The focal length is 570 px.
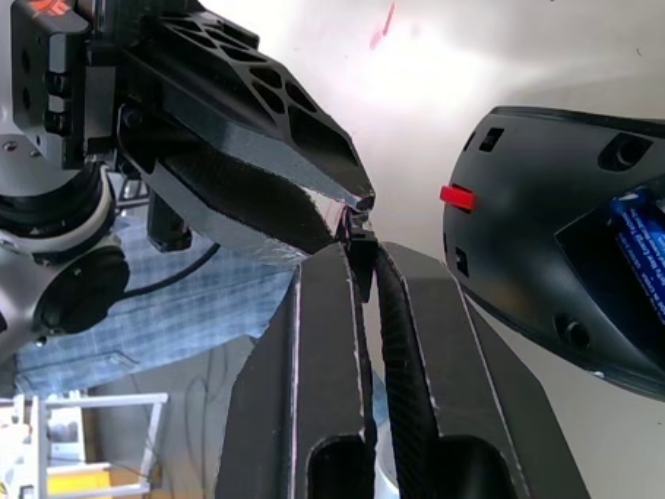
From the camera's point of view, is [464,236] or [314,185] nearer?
[314,185]

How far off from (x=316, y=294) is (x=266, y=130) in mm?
45

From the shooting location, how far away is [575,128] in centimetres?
13.5

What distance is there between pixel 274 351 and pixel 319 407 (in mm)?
11

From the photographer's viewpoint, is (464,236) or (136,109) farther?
(464,236)

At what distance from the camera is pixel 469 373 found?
6.7 centimetres

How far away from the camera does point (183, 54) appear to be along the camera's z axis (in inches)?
4.93

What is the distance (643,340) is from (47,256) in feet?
0.890

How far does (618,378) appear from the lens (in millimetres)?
127

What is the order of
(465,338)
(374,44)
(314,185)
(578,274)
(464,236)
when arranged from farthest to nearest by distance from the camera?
(374,44), (464,236), (578,274), (314,185), (465,338)

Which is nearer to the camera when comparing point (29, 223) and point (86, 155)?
point (86, 155)

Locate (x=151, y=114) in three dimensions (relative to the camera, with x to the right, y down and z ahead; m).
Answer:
(-0.045, -0.033, 0.138)

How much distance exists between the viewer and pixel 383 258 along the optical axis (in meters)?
0.090

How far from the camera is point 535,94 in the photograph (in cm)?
17.6

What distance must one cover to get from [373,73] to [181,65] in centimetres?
14.6

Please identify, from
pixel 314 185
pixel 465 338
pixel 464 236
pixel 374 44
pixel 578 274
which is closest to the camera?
pixel 465 338

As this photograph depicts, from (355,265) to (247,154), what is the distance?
3.3cm

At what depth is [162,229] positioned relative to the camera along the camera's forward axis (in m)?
0.174

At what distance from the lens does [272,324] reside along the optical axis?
7.3cm

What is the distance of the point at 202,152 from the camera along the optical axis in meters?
0.139

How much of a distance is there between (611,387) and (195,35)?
5.34 inches

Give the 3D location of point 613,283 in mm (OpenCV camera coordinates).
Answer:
(60, 7, 126)

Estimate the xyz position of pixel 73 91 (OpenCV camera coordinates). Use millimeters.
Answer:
(-60, -37, 129)
